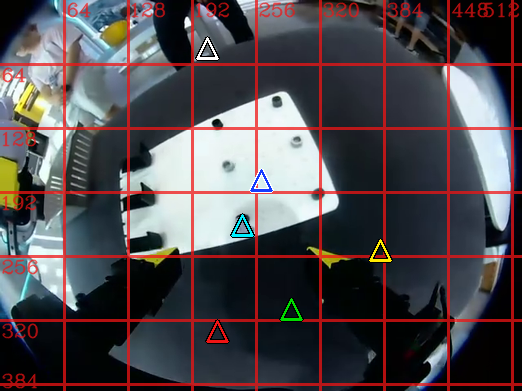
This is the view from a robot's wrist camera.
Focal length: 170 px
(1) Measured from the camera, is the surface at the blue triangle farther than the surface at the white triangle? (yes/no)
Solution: no
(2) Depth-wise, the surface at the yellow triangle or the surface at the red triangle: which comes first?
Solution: the surface at the yellow triangle
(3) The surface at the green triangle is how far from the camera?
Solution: 0.149 m
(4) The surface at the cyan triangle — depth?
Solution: 0.174 m
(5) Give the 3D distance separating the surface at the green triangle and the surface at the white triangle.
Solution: 1.133 m
